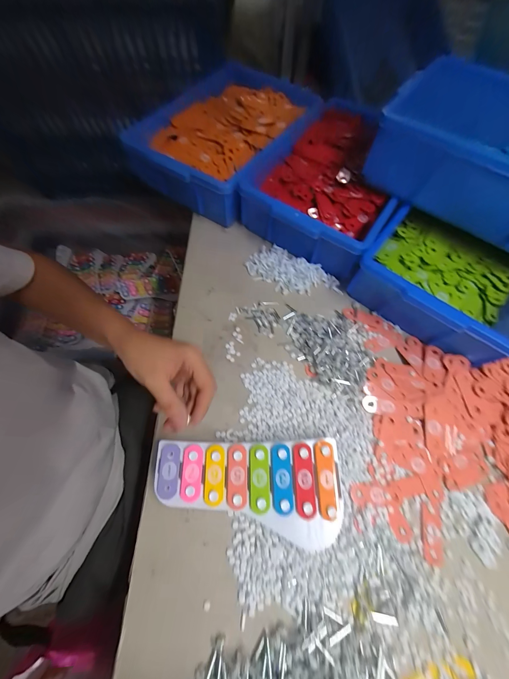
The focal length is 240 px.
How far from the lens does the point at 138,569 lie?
0.921 feet

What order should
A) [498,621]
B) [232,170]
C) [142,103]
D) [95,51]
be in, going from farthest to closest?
[142,103], [95,51], [232,170], [498,621]

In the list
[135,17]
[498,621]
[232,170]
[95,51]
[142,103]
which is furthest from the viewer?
[142,103]

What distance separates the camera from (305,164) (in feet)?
1.46

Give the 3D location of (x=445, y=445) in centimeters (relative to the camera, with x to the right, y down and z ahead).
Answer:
(26.9, 15.0, 33.9)

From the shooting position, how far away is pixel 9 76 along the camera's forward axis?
0.66m

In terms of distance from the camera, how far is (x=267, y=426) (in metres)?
0.35

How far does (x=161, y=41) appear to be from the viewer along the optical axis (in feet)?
1.96

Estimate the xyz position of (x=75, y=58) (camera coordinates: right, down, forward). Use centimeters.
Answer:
(-47.4, -74.1, 63.8)

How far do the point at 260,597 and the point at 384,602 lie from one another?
5.61 inches

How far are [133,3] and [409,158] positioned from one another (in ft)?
2.26

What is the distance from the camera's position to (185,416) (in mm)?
261

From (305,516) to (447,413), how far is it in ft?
0.82

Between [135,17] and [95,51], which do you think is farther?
[95,51]

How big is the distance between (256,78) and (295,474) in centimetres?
74.9

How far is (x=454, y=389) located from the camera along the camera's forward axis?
1.169 ft

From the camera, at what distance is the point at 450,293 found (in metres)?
0.42

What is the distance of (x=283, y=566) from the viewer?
0.29 metres

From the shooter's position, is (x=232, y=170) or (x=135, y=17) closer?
(x=232, y=170)

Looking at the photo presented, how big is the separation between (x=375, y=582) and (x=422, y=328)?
0.34m

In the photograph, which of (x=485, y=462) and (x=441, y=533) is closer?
(x=441, y=533)

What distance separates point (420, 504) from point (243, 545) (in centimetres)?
23.6

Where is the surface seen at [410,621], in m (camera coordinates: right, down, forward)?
(0.177, 0.322, 0.275)
